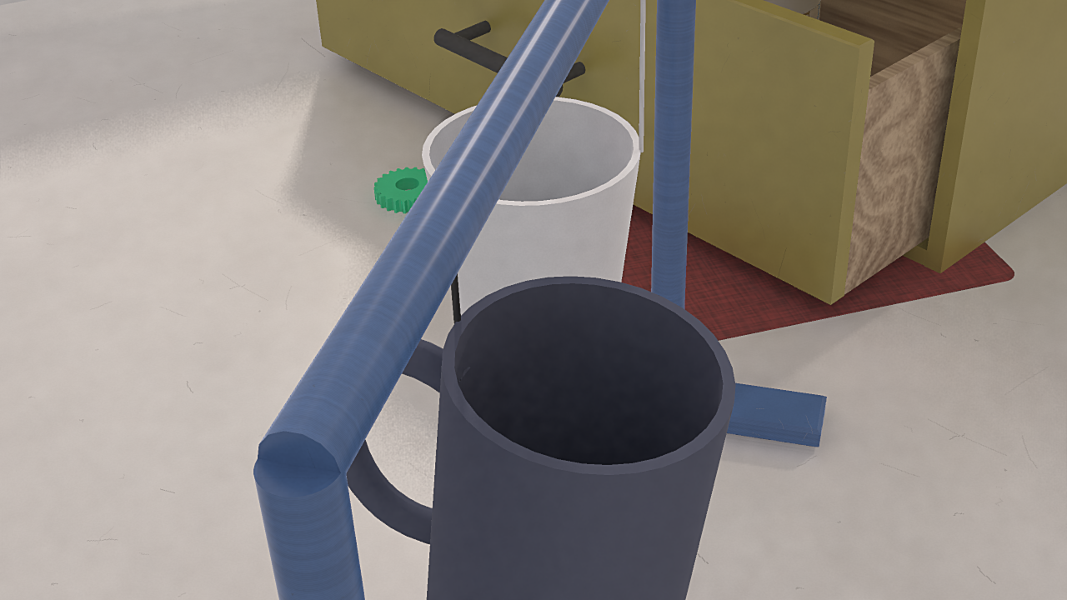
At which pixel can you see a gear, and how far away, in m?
(399, 188), 0.902 m

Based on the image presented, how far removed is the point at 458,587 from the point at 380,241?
20.70 inches

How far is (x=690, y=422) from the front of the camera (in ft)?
1.176

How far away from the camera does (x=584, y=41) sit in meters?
0.400

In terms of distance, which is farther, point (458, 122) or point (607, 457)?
point (458, 122)

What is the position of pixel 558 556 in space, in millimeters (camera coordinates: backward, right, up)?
(-322, 6, -59)

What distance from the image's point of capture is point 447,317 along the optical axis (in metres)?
0.791

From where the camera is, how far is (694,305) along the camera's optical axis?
31.15 inches

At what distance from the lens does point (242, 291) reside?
0.819 m

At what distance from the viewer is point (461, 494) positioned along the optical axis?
32.9 centimetres

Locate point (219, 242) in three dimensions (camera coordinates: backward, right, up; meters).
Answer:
(-0.862, -0.193, 0.036)

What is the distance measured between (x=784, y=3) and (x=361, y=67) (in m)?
0.336

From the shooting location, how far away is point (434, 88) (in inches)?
37.94

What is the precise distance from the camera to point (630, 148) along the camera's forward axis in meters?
0.565

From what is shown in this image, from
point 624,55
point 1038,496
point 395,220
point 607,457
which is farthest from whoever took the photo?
point 395,220

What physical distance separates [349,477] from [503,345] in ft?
0.202

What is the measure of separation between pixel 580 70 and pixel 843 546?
33.6 cm

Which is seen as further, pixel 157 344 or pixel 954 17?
pixel 954 17
